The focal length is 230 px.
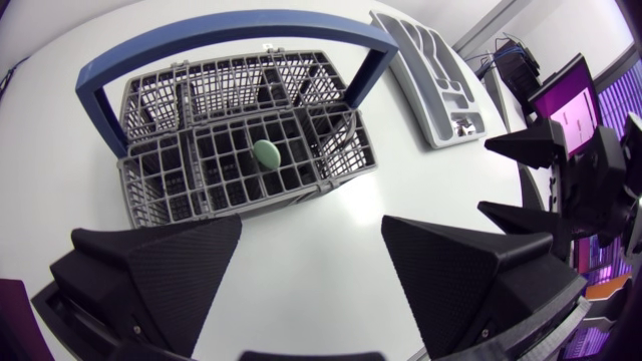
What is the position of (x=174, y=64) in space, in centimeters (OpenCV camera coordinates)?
(-13.0, -9.3, 17.2)

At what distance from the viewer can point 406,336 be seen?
269mm

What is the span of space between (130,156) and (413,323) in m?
0.436

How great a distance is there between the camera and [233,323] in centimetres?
21.3

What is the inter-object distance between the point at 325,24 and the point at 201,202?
0.142m

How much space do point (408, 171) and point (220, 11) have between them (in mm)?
493

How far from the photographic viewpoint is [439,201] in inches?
14.88

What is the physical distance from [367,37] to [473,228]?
47.3cm

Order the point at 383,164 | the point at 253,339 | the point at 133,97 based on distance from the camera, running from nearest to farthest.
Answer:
the point at 133,97, the point at 253,339, the point at 383,164

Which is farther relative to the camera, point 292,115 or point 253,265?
point 253,265

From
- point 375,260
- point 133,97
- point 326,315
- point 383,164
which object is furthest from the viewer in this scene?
point 383,164

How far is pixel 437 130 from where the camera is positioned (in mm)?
439

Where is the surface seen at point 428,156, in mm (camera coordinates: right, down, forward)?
(230, -13, 405)

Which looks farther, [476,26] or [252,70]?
[476,26]

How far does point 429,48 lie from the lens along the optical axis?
1.744 feet

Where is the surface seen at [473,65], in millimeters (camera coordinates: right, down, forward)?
(1047, -631, 1091)

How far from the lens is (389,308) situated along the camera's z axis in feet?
0.917

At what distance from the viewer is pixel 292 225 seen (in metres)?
0.282

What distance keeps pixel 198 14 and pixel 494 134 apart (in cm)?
88.7

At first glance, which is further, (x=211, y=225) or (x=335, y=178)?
(x=335, y=178)

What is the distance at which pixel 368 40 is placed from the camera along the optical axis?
0.127 metres

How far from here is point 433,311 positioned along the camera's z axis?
63 millimetres

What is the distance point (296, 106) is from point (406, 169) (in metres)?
0.259
